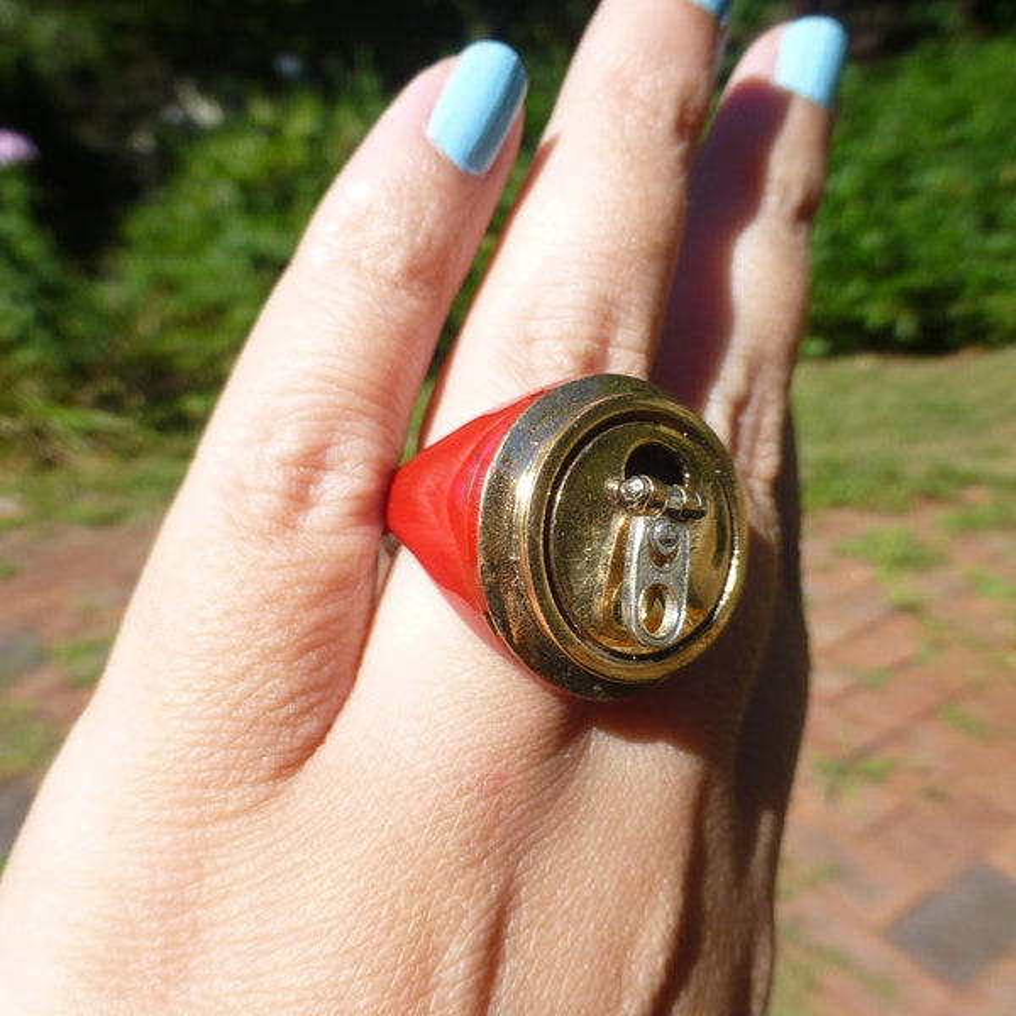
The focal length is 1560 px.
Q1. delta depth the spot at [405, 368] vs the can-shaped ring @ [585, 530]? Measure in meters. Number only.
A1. 0.024

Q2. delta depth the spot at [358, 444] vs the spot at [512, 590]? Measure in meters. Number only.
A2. 0.022

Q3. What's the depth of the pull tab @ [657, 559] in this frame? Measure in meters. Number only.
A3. 0.131

